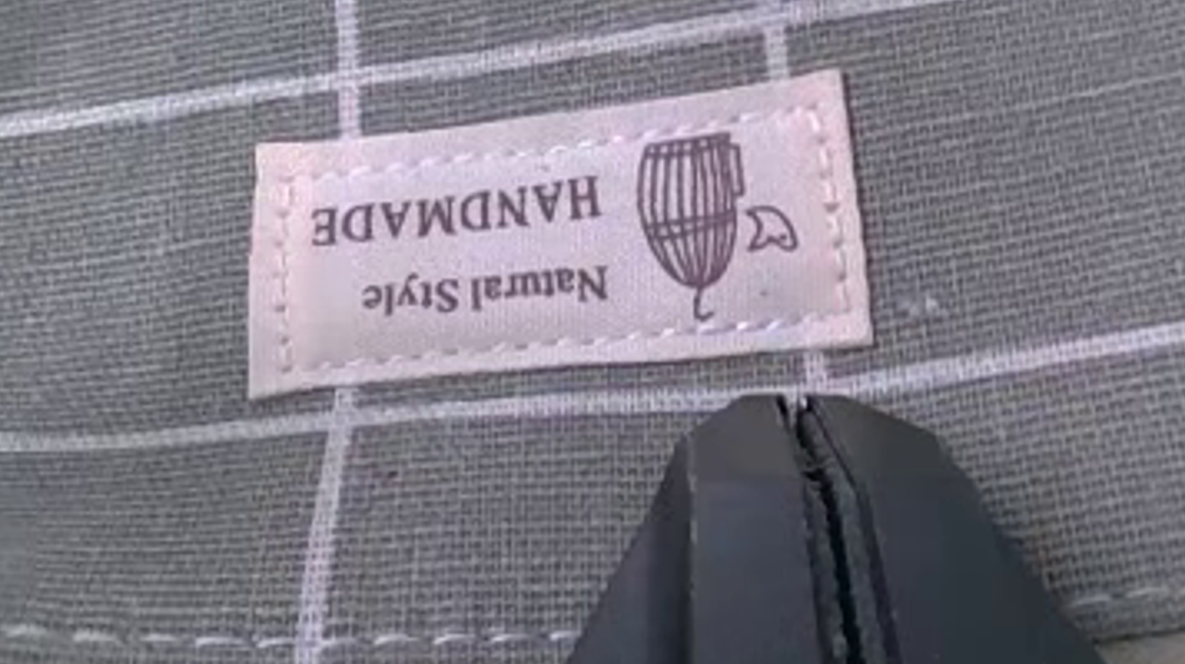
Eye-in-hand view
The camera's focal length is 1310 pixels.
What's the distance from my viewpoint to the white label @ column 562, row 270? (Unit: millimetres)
around 109 mm
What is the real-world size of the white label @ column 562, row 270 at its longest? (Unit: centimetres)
around 5.3 cm
